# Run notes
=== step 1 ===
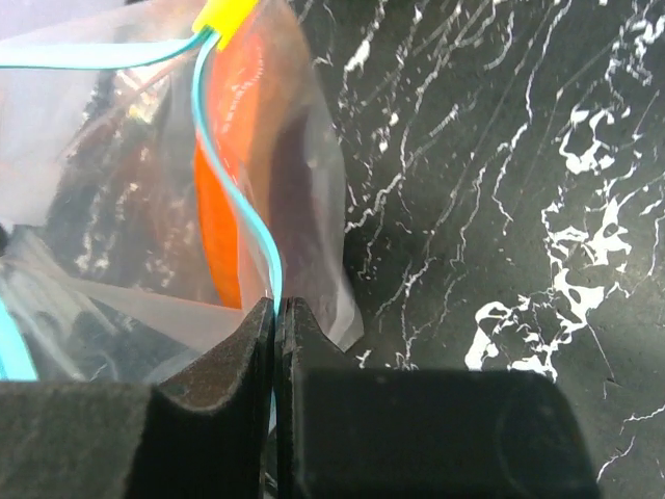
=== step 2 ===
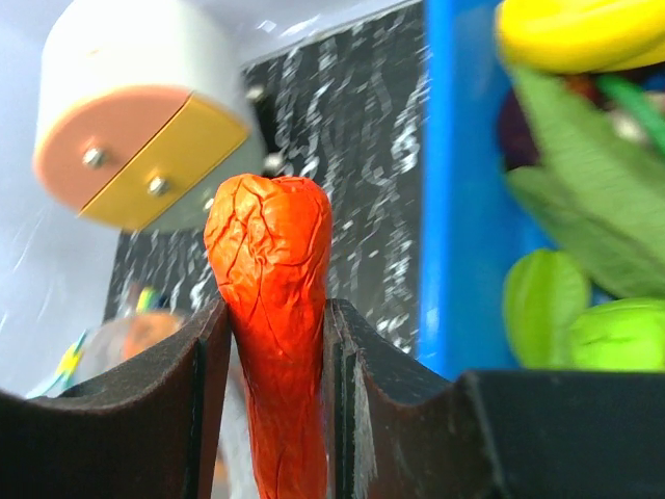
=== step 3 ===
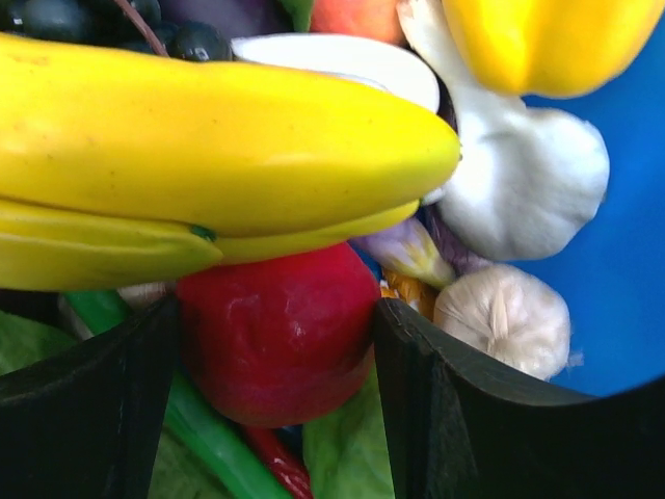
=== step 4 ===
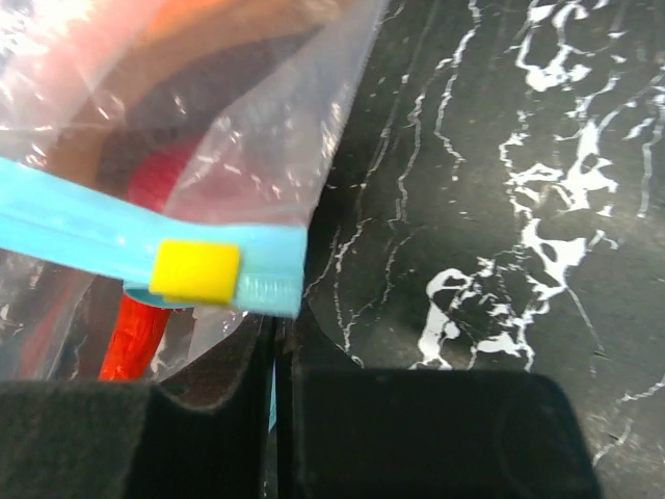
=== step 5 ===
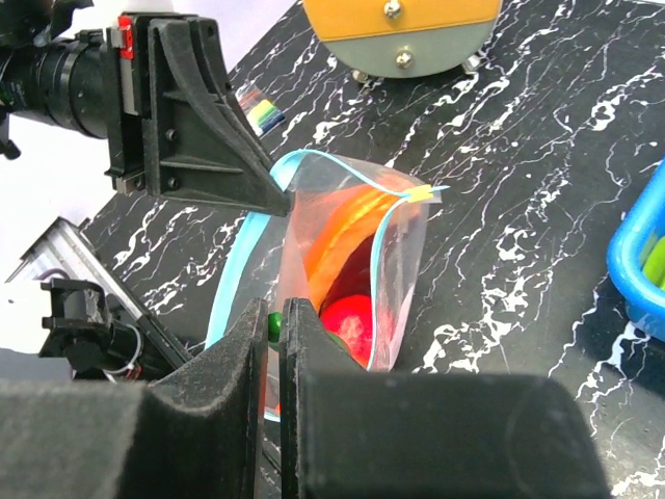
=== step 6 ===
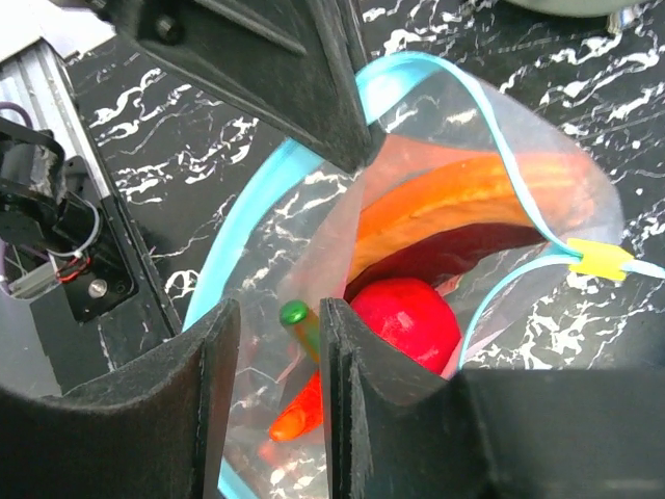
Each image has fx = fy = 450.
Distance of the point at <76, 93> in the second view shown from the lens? 0.402 metres.
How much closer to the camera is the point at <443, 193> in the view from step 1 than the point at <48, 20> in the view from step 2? 0.338 metres.
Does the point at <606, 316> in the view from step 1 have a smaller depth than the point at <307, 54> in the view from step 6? No.
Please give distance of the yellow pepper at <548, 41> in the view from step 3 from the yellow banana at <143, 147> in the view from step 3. 0.118 metres.
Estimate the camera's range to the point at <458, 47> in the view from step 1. 0.335 metres.
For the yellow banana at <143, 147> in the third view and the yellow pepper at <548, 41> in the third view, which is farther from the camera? The yellow pepper.
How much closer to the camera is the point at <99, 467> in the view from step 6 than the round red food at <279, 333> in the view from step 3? 0.073 metres.
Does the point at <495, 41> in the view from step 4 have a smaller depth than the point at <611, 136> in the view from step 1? Yes.
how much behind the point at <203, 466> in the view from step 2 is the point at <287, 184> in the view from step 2 0.031 metres.
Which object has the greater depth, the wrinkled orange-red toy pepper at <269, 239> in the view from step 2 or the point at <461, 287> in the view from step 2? The point at <461, 287> in the view from step 2.
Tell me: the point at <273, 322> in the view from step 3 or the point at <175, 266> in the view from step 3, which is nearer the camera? The point at <175, 266> in the view from step 3.
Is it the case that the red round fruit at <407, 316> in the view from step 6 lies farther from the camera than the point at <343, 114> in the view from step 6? Yes.
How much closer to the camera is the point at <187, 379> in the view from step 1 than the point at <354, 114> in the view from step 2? 0.447 metres.
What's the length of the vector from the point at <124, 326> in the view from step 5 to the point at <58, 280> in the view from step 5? 0.110 metres.
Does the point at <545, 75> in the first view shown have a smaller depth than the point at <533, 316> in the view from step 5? Yes.
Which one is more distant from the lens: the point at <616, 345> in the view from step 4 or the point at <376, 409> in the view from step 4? The point at <616, 345> in the view from step 4.
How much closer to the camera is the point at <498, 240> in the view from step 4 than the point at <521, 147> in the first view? 0.081 metres.
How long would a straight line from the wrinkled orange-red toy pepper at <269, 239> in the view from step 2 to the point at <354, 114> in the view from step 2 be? 0.433 metres.
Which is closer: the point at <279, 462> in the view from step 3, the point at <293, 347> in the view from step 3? The point at <293, 347> in the view from step 3.
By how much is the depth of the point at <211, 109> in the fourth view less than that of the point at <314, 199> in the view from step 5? 0.109 metres.
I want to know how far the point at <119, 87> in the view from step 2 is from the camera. 0.393 metres.
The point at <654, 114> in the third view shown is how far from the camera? 0.150 metres.
